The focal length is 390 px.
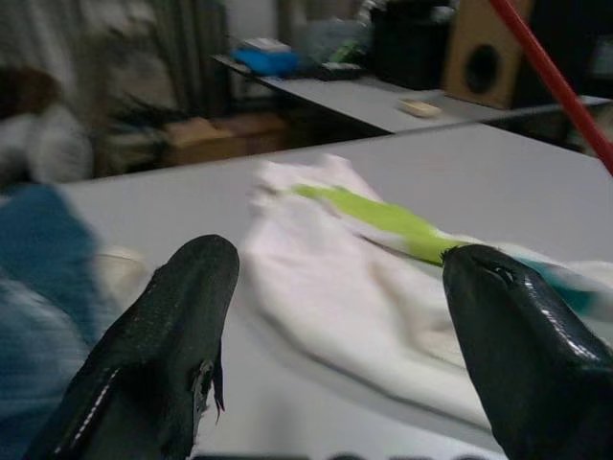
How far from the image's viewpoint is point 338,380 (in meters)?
0.257

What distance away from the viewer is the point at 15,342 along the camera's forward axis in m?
0.232

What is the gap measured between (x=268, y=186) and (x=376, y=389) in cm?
34.2

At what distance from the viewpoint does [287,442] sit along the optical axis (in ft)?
0.728

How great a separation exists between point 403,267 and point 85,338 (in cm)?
23.7

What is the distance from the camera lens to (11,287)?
268 mm

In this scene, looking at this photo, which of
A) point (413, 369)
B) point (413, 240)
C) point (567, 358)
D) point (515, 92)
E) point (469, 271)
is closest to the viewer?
point (567, 358)

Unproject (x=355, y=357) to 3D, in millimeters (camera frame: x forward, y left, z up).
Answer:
(270, -32, -88)

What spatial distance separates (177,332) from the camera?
0.063m

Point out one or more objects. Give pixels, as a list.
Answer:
- brown cardboard box (206, 134)

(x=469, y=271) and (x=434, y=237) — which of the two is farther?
(x=434, y=237)

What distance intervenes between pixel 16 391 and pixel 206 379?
0.599 ft

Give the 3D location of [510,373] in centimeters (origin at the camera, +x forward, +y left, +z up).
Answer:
(7.0, -3.7, -2.6)

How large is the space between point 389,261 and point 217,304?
261 millimetres

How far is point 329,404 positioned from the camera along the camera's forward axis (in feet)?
0.794

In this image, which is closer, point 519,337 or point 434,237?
point 519,337

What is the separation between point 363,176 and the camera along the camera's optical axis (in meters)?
0.552

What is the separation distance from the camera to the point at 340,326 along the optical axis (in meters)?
0.282
